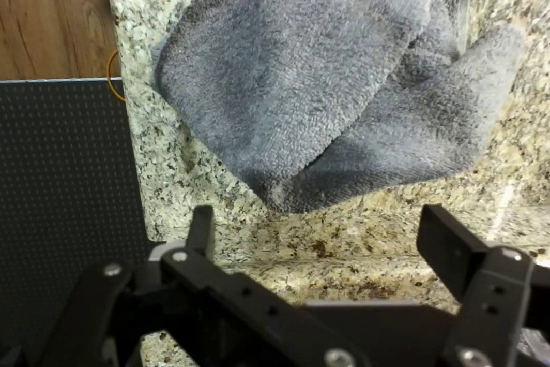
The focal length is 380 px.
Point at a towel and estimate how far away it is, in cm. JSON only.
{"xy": [292, 89], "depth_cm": 23.4}
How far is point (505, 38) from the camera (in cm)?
27.6
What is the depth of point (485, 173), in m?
0.463
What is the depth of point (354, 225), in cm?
45.6
